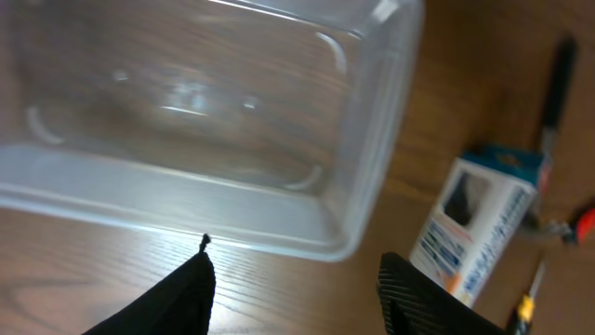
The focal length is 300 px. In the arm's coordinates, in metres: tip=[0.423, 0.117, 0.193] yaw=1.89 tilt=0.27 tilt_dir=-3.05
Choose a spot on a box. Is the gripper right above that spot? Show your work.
Box: pixel (495, 178)
Where the gripper would land: (282, 168)
Error right in the image ≈ 0.170 m
Error up in the image ≈ 0.003 m
Image right, in the arm's axes = (cos(yaw), sin(yaw)) = (cos(1.89), sin(1.89)) = (-0.314, 0.949)
Image up, in the arm's axes = (-sin(yaw), cos(yaw)) = (-0.949, -0.314)
Move = error right × image right + error up × image up = 0.170 × (-0.314, 0.949) + 0.003 × (-0.949, -0.314) = (-0.056, 0.160) m
Target = tip + move = (0.423, 0.117) + (-0.056, 0.160) = (0.367, 0.277) m
Length of the move = √((-0.056)² + 0.160²) = 0.170 m
Lined up (within 0.02 m)? 0.170 ≥ 0.02, so no
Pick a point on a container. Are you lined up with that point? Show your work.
Container: pixel (201, 113)
Where the gripper would land: (282, 168)
Error right in the image ≈ -0.076 m
Error up in the image ≈ 0.053 m
Image right, in the arm's axes = (cos(yaw), sin(yaw)) = (cos(1.89), sin(1.89)) = (-0.314, 0.949)
Image up, in the arm's axes = (-sin(yaw), cos(yaw)) = (-0.949, -0.314)
Move = error right × image right + error up × image up = -0.076 × (-0.314, 0.949) + 0.053 × (-0.949, -0.314) = (-0.026, -0.089) m
Target = tip + move = (0.423, 0.117) + (-0.026, -0.089) = (0.397, 0.028) m
Length of the move = √((-0.026)² + (-0.089)²) = 0.093 m
Lined up (within 0.02 m)? 0.093 ≥ 0.02, so no
